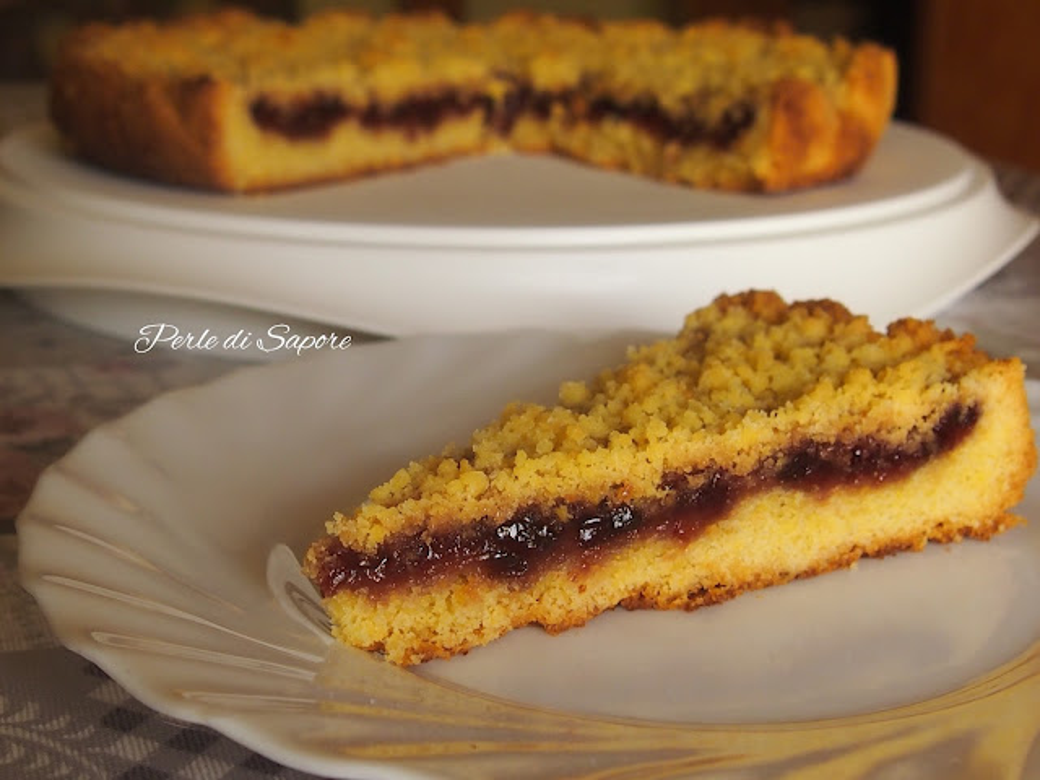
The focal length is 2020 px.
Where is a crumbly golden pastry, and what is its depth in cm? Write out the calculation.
Pixel: (467, 96)
Edge pixels: (51, 96), (889, 103)
Size in pixels = √((889 − 51)² + (103 − 96)²) = 838 px
Actual size ≈ 21.8 cm
Distance = focal length × actual size ÷ size in pixels = 2020 × 21.8 ÷ 838 = 52.5 cm
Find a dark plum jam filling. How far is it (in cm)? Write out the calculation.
Pixel: (629, 522)
Edge pixels: (322, 585), (970, 429)
Size in pixels = √((970 − 322)² + (585 − 429)²) = 667 px
Actual size ≈ 11.2 cm
Distance = focal length × actual size ÷ size in pixels = 2020 × 11.2 ÷ 667 = 33.9 cm
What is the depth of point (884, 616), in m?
0.335
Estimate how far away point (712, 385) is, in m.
0.351
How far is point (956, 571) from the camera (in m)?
0.348
